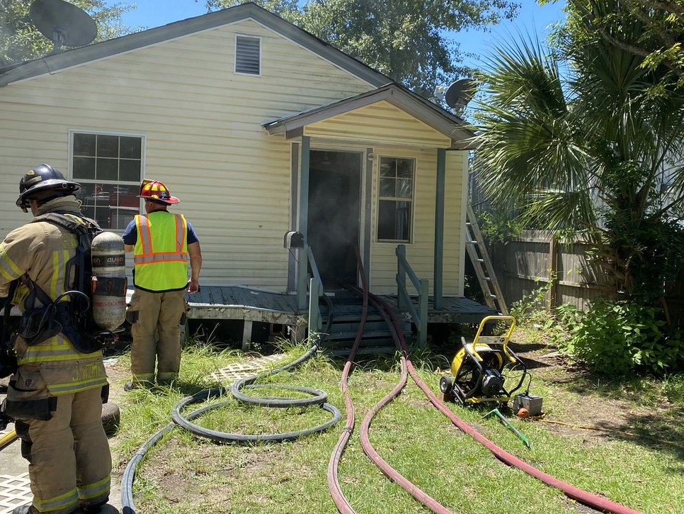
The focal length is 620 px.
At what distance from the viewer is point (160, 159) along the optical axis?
30.4 feet

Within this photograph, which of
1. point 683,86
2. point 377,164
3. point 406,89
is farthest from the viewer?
point 377,164

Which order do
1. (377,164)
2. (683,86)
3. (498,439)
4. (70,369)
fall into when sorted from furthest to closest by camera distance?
(377,164)
(683,86)
(498,439)
(70,369)

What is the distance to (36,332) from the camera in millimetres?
3339

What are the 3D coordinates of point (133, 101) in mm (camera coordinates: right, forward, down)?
(-3051, 9221, -2276)

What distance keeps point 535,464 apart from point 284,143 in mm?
6512

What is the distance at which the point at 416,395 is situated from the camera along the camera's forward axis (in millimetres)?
6291

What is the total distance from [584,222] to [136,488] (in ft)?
19.2

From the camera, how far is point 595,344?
7316mm

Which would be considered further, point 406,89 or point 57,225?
point 406,89

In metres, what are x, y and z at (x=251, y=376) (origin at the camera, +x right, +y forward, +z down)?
(-0.94, 6.51, 1.23)

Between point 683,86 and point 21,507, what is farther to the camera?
point 683,86

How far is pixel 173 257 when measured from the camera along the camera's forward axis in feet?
19.6

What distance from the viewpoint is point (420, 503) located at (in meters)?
3.73

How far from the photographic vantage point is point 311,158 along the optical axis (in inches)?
418

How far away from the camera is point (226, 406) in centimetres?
555

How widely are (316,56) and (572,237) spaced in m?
4.94

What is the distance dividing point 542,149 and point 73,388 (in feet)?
19.0

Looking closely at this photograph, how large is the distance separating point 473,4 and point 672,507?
2119 cm

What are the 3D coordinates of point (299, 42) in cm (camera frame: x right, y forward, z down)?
(-67, 983, -340)

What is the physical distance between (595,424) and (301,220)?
14.6 feet

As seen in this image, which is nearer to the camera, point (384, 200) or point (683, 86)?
point (683, 86)

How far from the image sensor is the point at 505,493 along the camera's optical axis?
12.8ft
